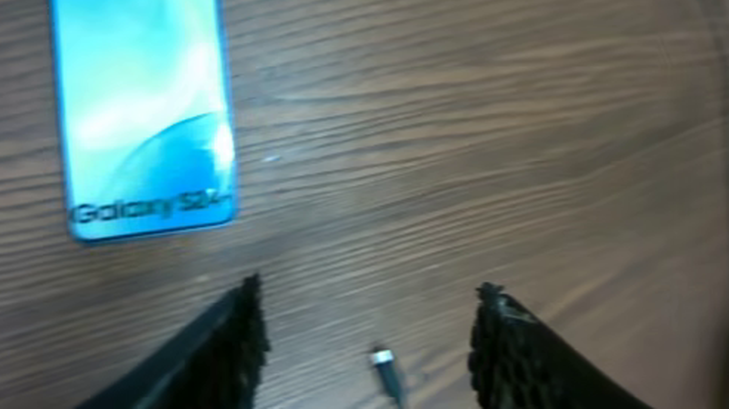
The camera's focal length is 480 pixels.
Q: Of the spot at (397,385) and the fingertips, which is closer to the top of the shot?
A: The fingertips are nearer the top of the shot than the spot at (397,385).
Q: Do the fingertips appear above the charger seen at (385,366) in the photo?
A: Yes.
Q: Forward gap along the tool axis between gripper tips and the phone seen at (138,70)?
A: The phone seen at (138,70) is 6 inches ahead.
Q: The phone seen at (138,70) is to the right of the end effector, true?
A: no
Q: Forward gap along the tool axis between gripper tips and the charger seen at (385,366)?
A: Something like 5 inches.
